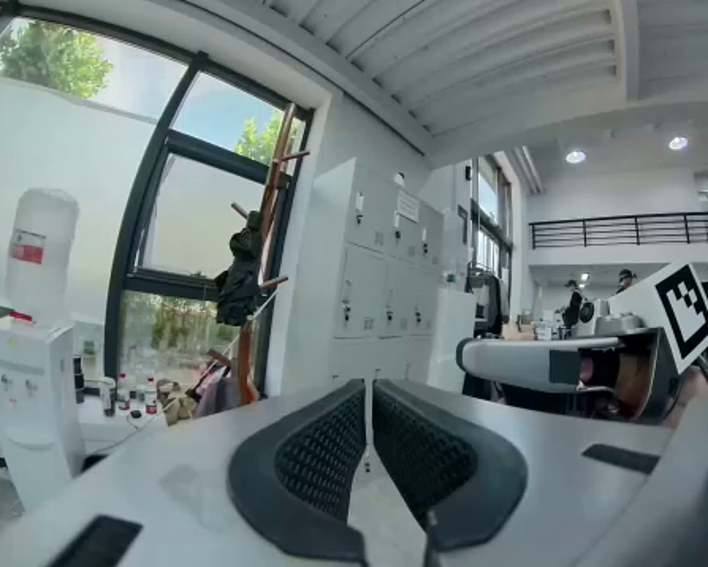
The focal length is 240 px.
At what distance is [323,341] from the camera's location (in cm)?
108.1

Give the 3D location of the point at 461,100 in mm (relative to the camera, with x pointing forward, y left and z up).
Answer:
(1612, -928, 1571)

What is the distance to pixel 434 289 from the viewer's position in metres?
1.611

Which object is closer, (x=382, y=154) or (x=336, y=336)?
(x=336, y=336)

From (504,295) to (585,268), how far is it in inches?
194.86

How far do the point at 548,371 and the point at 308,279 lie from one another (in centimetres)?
120.9

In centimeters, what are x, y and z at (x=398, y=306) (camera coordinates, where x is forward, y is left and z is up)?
(135.4, -25.3, -13.3)

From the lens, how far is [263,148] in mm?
1535

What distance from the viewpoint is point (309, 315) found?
1202 mm

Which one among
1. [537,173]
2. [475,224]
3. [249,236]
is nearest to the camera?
[249,236]

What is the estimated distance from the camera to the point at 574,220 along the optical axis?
5255 millimetres

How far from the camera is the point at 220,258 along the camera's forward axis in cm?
150.9

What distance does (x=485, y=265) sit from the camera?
4486 millimetres

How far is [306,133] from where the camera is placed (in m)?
1.636

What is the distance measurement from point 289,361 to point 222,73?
1.977 metres

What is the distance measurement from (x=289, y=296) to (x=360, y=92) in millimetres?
1626

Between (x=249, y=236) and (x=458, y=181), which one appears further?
(x=458, y=181)

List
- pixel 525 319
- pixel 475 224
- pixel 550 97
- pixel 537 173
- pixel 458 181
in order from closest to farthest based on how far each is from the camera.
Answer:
pixel 550 97, pixel 458 181, pixel 475 224, pixel 525 319, pixel 537 173

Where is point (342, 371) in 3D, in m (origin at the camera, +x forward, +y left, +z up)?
(1.112, 0.054, -0.420)

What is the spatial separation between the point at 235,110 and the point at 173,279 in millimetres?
1230

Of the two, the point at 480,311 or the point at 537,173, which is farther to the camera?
the point at 537,173

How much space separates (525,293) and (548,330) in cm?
195.2

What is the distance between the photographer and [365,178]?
115.4 centimetres
